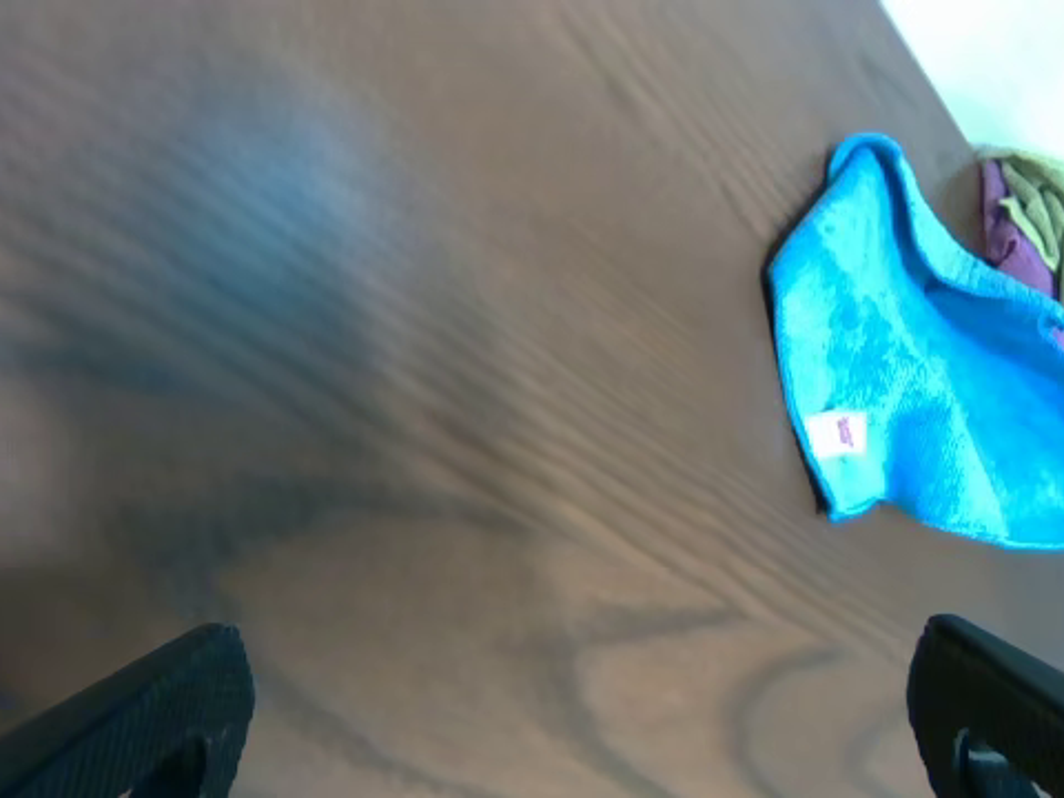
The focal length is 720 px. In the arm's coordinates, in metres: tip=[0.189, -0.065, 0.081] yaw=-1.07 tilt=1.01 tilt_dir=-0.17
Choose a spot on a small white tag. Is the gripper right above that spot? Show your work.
Small white tag: pixel (839, 424)
Spot straight below the gripper: (259, 628)
Error right in the picture ≈ 0.272 m
Error up in the picture ≈ 0.094 m
Picture right, in the arm's axes = (cos(yaw), sin(yaw)) = (cos(-1.07), sin(-1.07)) = (0.480, -0.877)
Picture up, in the arm's axes = (-sin(yaw), cos(yaw)) = (0.877, 0.480)
Move = error right · picture right + error up · picture up = 0.272 · (0.480, -0.877) + 0.094 · (0.877, 0.480) = (0.213, -0.193) m
Goal = tip + move = (0.189, -0.065) + (0.213, -0.193) = (0.402, -0.258) m
Length of the move = √(0.213² + (-0.193)²) = 0.287 m
Lined up (within 0.02 m)? 0.287 ≥ 0.02, so no
